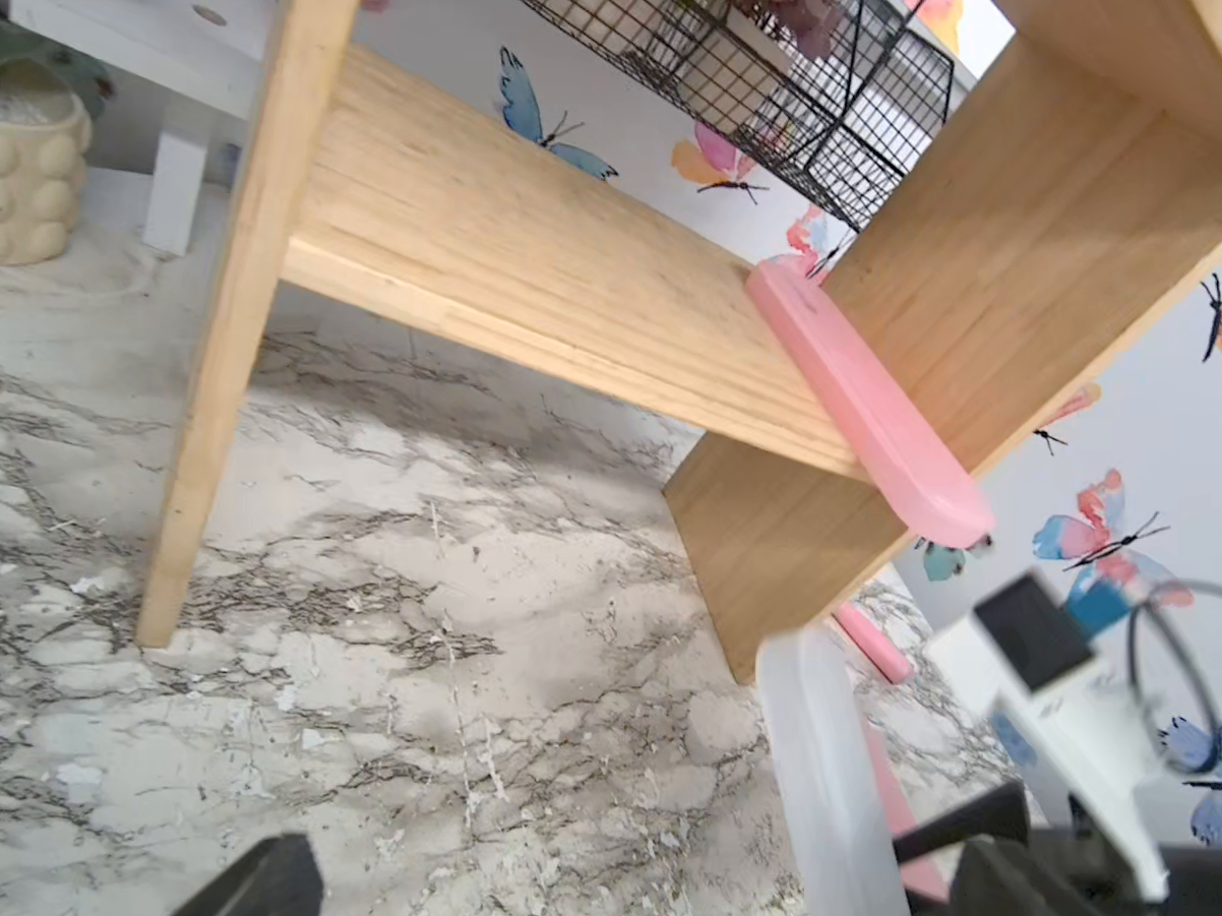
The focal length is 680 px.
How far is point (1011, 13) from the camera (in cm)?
39.6
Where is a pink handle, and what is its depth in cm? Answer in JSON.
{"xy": [933, 496], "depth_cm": 33.5}
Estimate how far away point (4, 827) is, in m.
0.25
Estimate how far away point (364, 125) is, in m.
0.28
